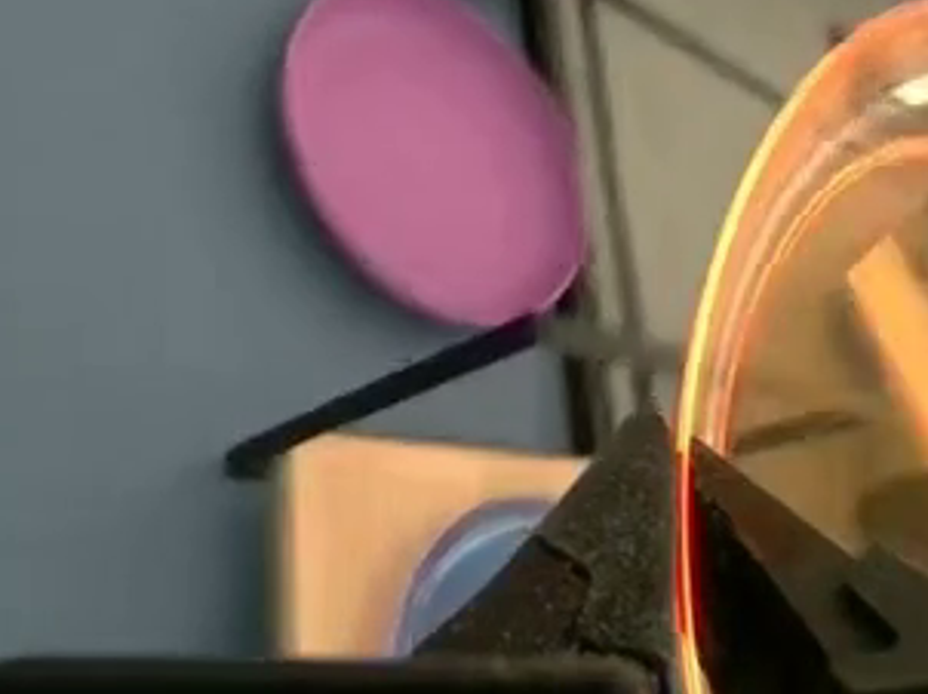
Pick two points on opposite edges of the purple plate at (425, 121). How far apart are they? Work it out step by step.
Actual size ~ 19.1 cm
Opposite edges: (299, 21), (564, 286)
Size in pixels = sqrt((564 - 299)**2 + (286 - 21)**2) = 375 px
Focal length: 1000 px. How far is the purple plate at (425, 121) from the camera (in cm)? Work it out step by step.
Depth = focal length * actual size / size in pixels = 1000 * 19.1 / 375 = 50.9 cm
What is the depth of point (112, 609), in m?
0.342
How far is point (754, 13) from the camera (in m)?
2.943
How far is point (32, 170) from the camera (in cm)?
37.6
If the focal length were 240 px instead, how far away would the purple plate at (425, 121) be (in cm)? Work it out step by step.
Depth = focal length * actual size / size in pixels = 240 * 19.1 / 375 = 12.2 cm
